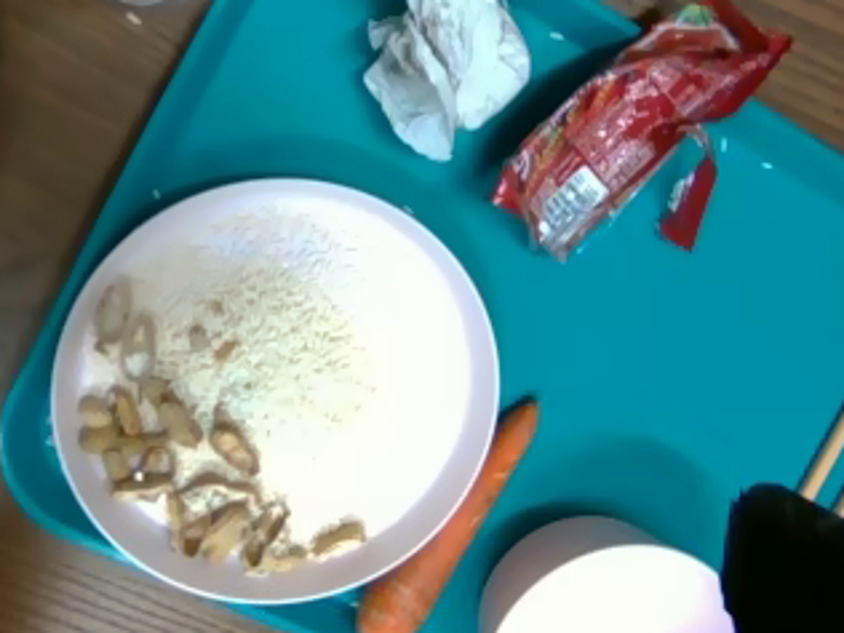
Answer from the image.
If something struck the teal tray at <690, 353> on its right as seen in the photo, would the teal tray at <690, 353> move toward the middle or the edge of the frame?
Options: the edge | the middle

the middle

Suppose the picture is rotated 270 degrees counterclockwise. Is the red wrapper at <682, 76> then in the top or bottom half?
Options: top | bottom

bottom

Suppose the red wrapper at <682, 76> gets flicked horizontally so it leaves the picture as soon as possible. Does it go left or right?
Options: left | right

right

